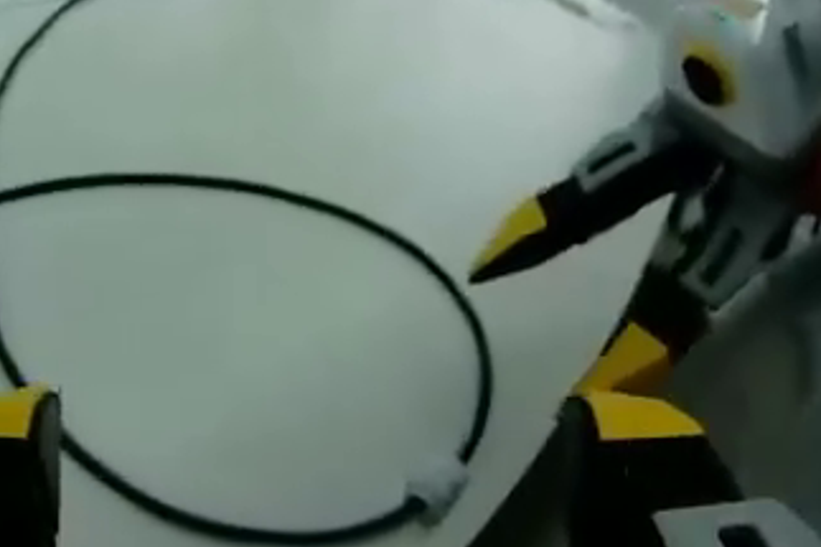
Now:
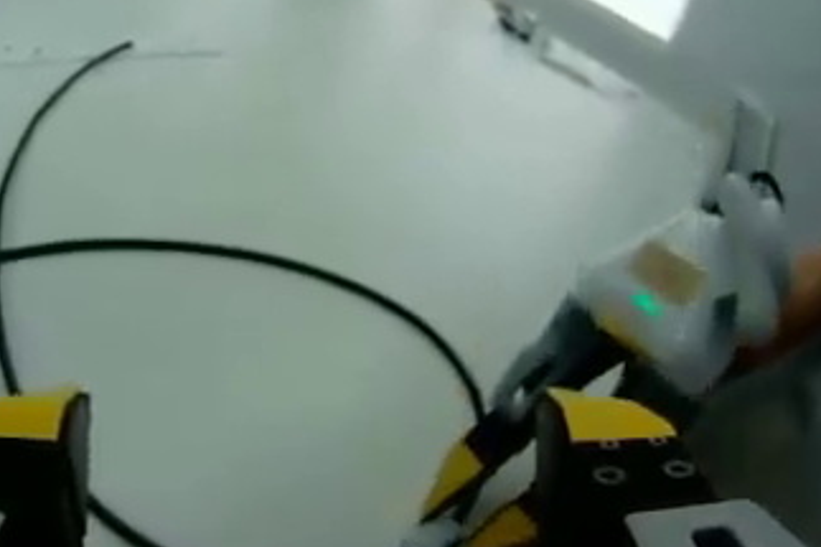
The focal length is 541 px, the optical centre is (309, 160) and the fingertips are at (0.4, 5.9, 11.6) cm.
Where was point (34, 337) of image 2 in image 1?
[16, 286]
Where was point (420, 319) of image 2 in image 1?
[417, 247]
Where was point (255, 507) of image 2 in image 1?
[251, 454]
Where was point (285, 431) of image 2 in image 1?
[280, 369]
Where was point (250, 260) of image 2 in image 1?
[238, 191]
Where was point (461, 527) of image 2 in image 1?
[466, 468]
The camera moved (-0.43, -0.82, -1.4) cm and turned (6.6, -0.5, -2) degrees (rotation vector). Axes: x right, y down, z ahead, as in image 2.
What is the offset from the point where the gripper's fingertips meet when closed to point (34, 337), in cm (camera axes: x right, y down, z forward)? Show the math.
Match in image 1: (16, 286)
Lens distortion: large, but it mostly cancels out here
Corrected for the turn = (16, 286) rotated by (-6.6, 0.5, 2) degrees = (7, 342)
Shift in x = 7 − 34 = -27 px
Pixels from centre = 7 − 309 = -302 px
Depth = (focal length × move right − pixels from centre × move ahead) ÷ shift = (541 × (-0.43) − (-302) × (-1.4)) ÷ (-27) = (-232.63 − 422.8) ÷ (-27) = -655.43 ÷ (-27) = 24.3 cm
Right of the camera ≈ -14.2 cm
Down from the camera ≈ 9.1 cm
Offset = (right, down, depth) − fingertips = (-14.2, 9.1, 24.3) − (0.4, 5.9, 11.6) = (-14.6, 3.2, 12.7) cm
If I closed now, would that point be between the fingertips? no
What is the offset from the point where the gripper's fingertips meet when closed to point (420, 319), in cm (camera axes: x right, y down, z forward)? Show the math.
Match in image 1: (417, 247)
Lens distortion: small
Corrected for the turn = (417, 247) rotated by (-6.6, 0.5, 2) degrees = (421, 317)
Shift in y = 317 − 319 = -2 px, too small to triangulate
Depth ≈ 35.3 cm
Right of the camera ≈ 7.6 cm
Down from the camera ≈ 10.9 cm
Offset = (right, down, depth) − fingertips = (7.6, 10.9, 35.3) − (0.4, 5.9, 11.6) = (7.2, 5.0, 23.7) cm
If I closed now, would that point be between the fingertips? no
